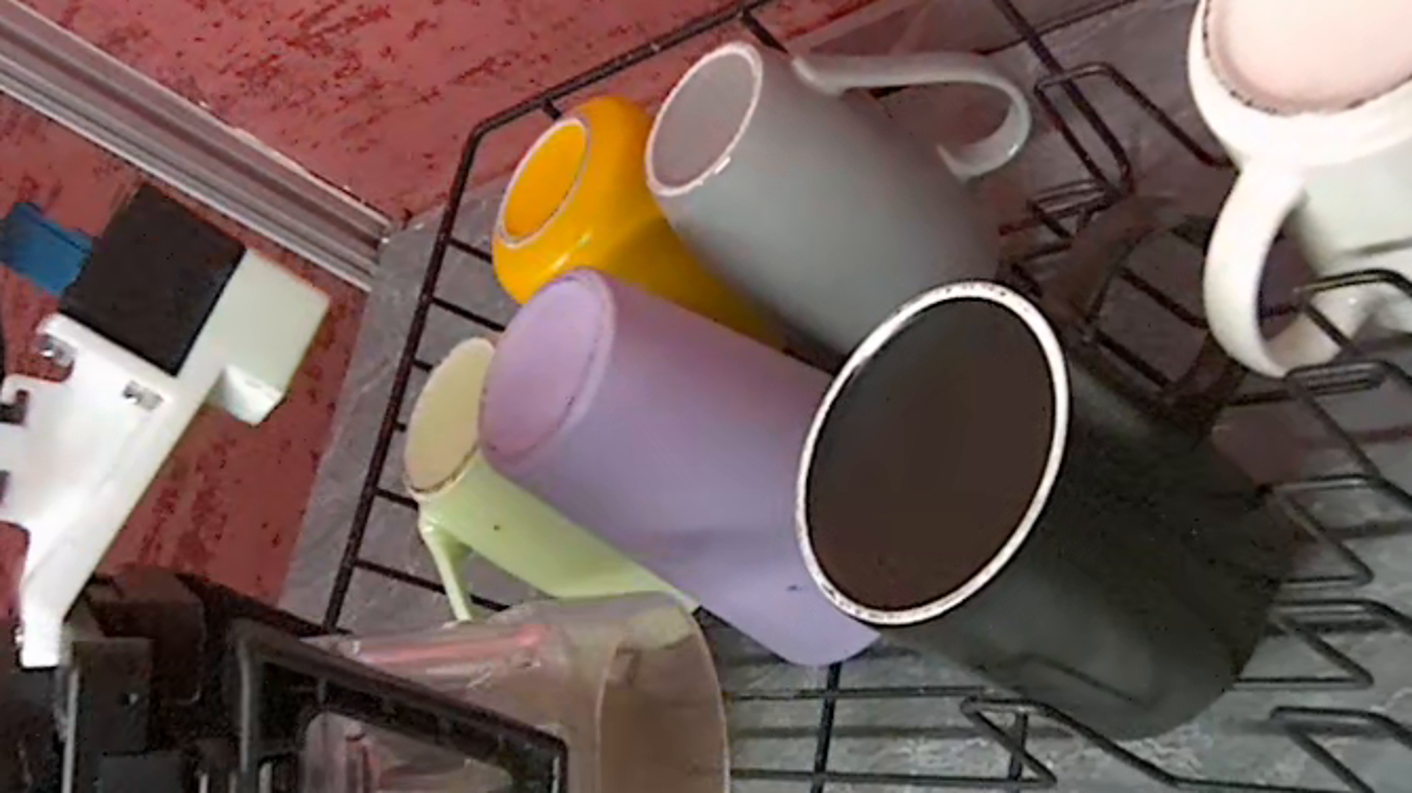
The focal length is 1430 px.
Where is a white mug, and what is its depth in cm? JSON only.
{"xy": [1406, 64], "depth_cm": 29.8}
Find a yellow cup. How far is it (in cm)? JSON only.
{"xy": [575, 214], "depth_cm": 48.5}
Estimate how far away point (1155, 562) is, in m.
0.32
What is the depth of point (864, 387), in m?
0.35
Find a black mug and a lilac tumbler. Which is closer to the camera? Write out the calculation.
Black mug: at (1039, 538), depth ~ 30.1 cm
Lilac tumbler: at (646, 414), depth ~ 38.6 cm
Compare the depths: 30.1 < 38.6
Closer to the camera: black mug
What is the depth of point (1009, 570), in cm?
30.2
